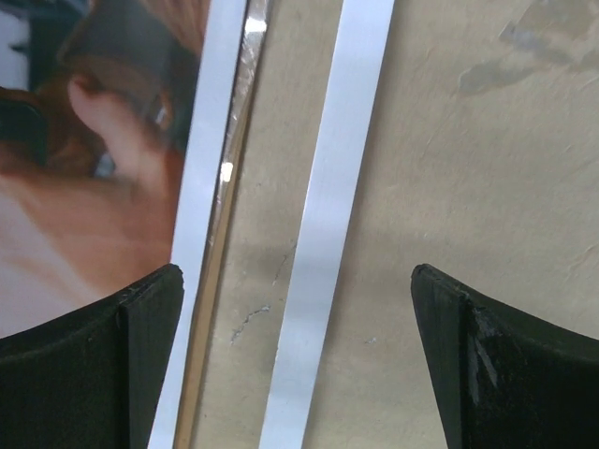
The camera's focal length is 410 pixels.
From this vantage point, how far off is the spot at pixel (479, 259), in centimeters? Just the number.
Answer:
19.2
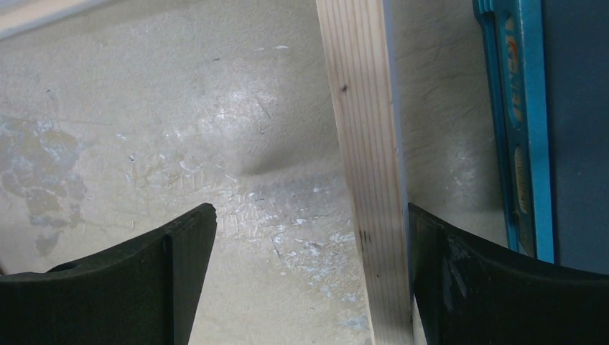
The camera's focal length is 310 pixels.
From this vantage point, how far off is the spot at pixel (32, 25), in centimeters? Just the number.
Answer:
15.2
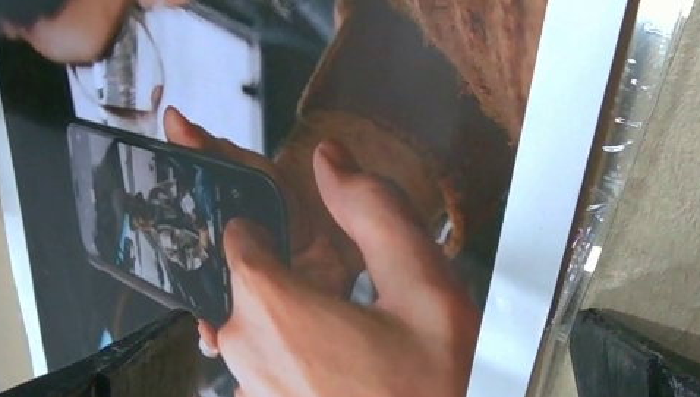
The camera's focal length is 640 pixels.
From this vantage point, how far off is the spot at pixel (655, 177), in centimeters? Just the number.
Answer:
12.6
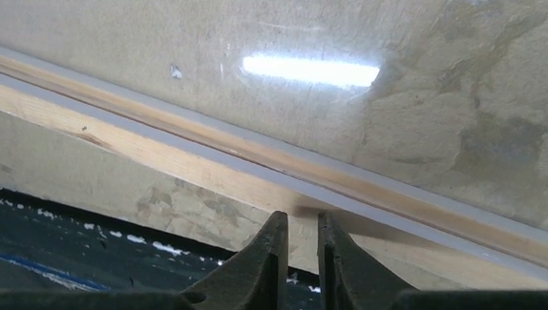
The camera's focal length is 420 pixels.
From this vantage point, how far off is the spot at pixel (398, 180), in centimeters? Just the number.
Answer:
15.2
